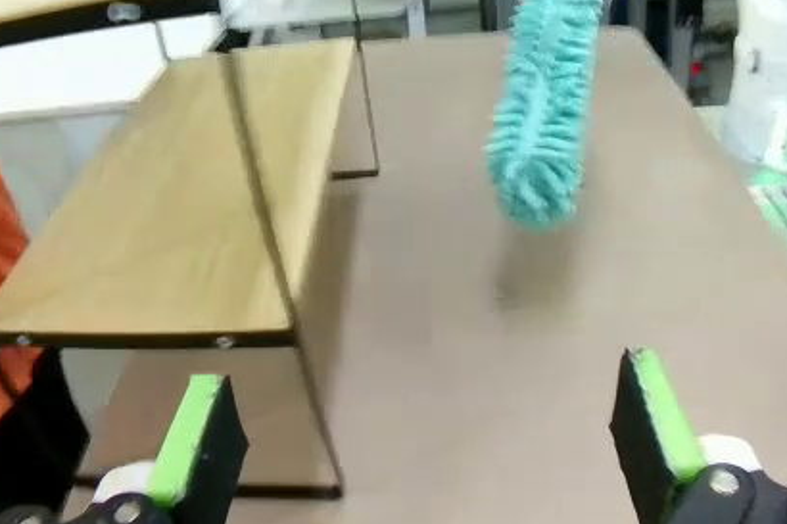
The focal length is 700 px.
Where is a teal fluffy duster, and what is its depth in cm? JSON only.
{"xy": [534, 150], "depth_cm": 49.7}
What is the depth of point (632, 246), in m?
0.606
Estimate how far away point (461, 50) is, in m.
1.031
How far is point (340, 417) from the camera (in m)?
0.483
